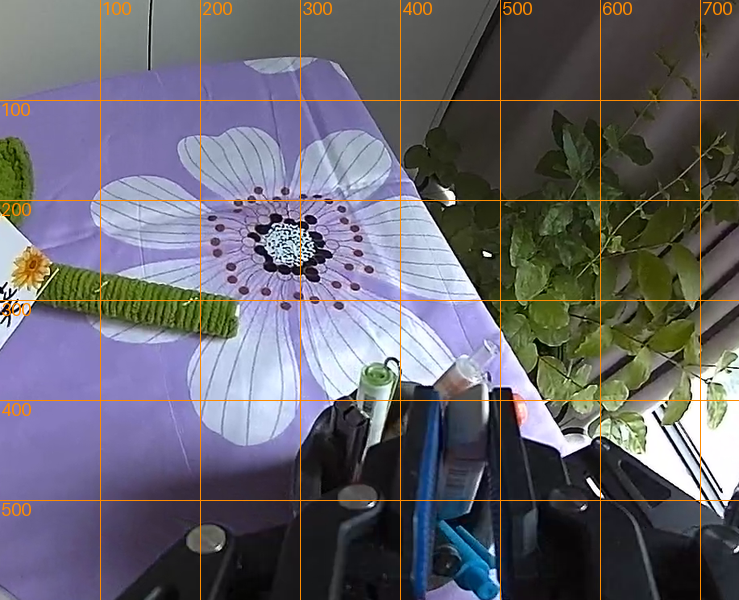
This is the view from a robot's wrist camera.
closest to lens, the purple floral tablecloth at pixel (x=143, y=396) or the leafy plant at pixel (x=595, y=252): purple floral tablecloth
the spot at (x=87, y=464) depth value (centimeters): 21.1
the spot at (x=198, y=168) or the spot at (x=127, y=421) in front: spot at (x=127, y=421)
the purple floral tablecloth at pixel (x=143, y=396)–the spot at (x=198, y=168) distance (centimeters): 16.5
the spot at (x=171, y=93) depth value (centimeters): 36.0
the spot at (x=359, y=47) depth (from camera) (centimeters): 68.6
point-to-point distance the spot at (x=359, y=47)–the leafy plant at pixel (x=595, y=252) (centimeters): 46.3
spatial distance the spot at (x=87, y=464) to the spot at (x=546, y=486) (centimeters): 22.4
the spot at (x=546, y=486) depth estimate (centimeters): 8.3
